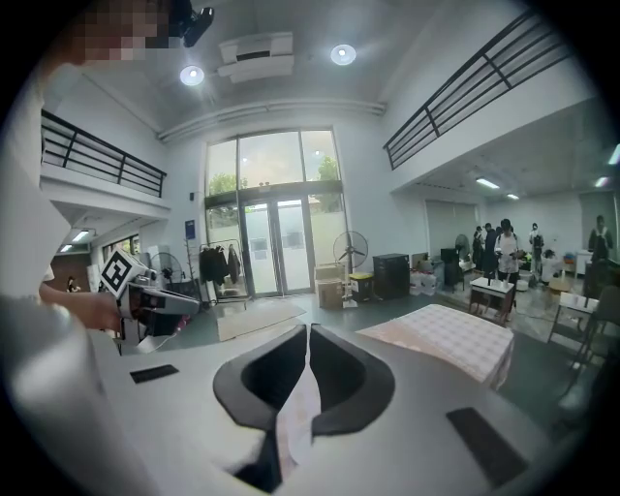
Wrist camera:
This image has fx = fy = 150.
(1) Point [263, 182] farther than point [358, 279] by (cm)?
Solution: 51 centimetres
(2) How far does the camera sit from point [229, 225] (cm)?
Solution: 317 centimetres
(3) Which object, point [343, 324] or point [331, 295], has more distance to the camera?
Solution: Point [331, 295]
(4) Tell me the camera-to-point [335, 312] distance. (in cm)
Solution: 247 centimetres
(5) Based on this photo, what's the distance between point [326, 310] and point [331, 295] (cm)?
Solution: 30 centimetres
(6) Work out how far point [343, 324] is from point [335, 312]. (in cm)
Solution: 42 centimetres
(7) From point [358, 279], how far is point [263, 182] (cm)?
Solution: 311 centimetres
